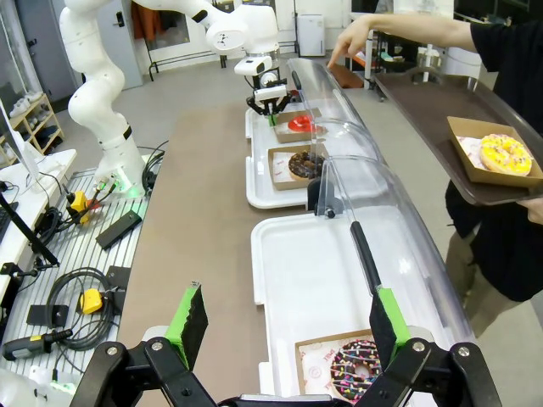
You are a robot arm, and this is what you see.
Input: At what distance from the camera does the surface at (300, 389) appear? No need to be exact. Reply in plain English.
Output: Roughly 39 centimeters.
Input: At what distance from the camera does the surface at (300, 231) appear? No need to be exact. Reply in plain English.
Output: Roughly 60 centimeters.
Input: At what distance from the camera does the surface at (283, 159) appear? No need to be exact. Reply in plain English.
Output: Roughly 76 centimeters.
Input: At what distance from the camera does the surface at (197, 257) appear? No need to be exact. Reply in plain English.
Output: Roughly 58 centimeters.
